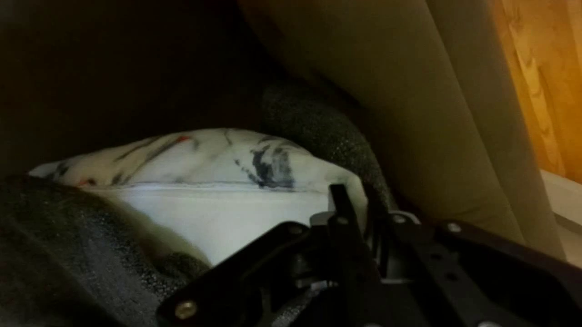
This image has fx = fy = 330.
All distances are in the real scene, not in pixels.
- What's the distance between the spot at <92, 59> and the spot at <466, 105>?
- ~18.0in.
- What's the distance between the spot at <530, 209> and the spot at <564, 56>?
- ~48.8in.
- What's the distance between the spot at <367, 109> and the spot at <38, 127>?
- ~16.9in.
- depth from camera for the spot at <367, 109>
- ~12.6in.
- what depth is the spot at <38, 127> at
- ~17.6in.
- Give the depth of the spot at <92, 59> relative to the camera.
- ~17.4in.
